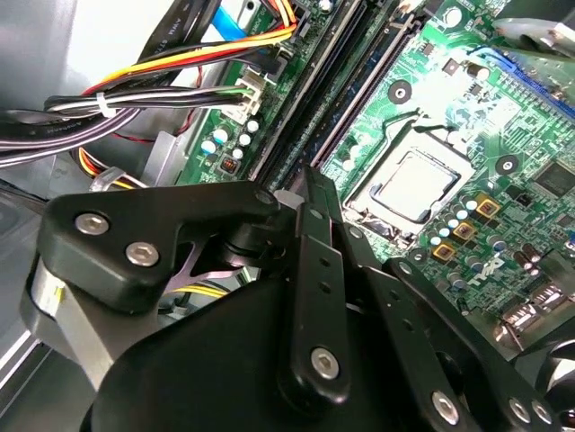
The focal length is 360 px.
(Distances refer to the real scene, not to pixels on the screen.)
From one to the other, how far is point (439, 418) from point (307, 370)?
24mm

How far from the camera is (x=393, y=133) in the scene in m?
0.191

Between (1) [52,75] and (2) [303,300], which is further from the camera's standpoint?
(1) [52,75]

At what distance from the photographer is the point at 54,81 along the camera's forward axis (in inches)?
8.08

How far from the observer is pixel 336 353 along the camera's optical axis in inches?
2.58

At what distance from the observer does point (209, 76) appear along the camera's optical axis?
18.8cm

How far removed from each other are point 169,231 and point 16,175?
0.136 m

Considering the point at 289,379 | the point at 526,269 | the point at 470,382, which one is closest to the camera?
the point at 289,379

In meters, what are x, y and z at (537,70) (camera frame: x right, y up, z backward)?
(0.103, 0.058, -0.144)

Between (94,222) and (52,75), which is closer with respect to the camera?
(94,222)

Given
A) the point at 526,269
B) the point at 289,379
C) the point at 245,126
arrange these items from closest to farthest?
the point at 289,379 → the point at 245,126 → the point at 526,269

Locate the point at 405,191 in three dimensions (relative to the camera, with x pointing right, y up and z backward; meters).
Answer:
(0.068, 0.013, -0.202)

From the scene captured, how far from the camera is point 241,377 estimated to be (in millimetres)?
61

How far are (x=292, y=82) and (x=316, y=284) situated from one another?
12.8cm

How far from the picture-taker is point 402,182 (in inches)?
7.86

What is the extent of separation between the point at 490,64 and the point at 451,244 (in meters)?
0.106

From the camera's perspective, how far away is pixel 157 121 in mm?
212

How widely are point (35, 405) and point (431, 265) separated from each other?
24.4 centimetres

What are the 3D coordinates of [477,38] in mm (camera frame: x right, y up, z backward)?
(90, 83, -166)

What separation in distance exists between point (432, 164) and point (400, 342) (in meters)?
0.142

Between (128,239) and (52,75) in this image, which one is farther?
(52,75)

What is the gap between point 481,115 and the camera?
0.183 m

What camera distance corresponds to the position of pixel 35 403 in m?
0.187
